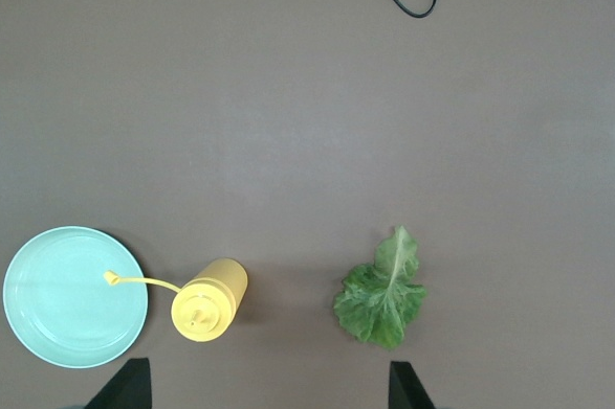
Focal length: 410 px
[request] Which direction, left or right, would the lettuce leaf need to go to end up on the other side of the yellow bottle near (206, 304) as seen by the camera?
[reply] left
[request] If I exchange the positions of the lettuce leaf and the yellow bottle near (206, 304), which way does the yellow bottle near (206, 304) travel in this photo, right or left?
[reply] right
